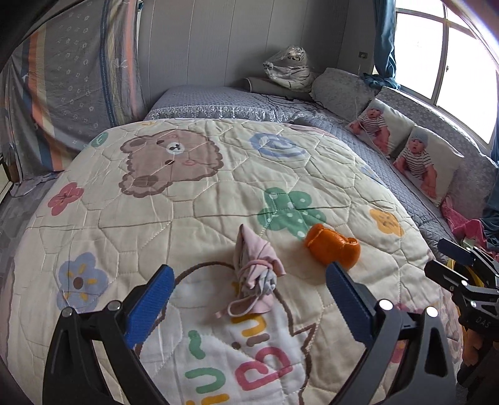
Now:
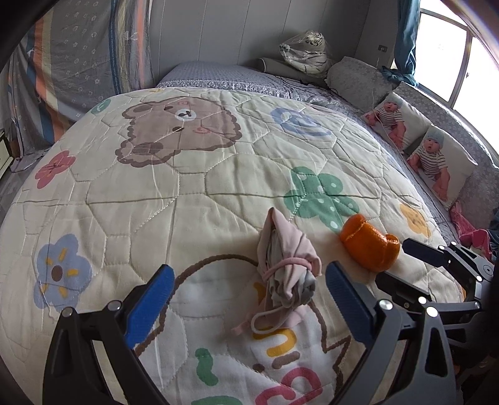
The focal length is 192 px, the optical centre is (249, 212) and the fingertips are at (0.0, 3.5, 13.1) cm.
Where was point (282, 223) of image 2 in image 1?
[249, 236]
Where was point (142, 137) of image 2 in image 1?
[140, 171]
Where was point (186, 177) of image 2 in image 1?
[178, 204]
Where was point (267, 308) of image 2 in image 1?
[239, 298]
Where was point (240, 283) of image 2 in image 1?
[221, 283]
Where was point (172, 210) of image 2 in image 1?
[168, 231]
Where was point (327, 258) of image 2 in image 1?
[293, 261]
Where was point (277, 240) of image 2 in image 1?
[245, 248]
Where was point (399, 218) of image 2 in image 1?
[368, 222]
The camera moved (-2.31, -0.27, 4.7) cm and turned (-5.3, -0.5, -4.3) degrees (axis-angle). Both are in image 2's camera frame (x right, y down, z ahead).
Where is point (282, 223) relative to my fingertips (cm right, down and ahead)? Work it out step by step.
In image 1: (249, 236)
Lens distortion: small
With the camera's turn undone = (249, 236) rotated by (5.3, 0.5, 4.3) degrees = (250, 218)
Shift in x = 250 - 282 = -32 px
Pixels from centre = 250 - 249 = 1 px
Depth = (focal length × move right - pixels from centre × move ahead) / shift = (192 × (-2.31) - 1 × 4.7) / (-32) = (-443.52 - 4.7) / (-32) = -448.22 / (-32) = 14.0 cm
Right of the camera = (x - centre x) × depth / focal length = (282 - 249) × 14.0 / 192 = 2.4 cm
Down from the camera = (y - centre y) × depth / focal length = (223 - 212) × 14.0 / 192 = 0.8 cm
Offset = (right, down, depth) - fingertips = (2.4, 0.8, 14.0) - (0.0, 3.5, 13.1) = (2.4, -2.7, 0.9) cm
If I closed now, would that point be between the fingertips? no
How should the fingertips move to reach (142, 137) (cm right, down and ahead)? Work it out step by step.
In image 1: (140, 171)
Lens distortion: too large to triangulate
Depth by eye ≈ 22.1 cm
Right of the camera ≈ -14.9 cm
Down from the camera ≈ -10.3 cm
Offset = (right, down, depth) - fingertips = (-14.9, -10.3, 22.1) - (0.0, 3.5, 13.1) = (-14.9, -13.8, 9.0) cm
If I closed now, would that point be between the fingertips? no
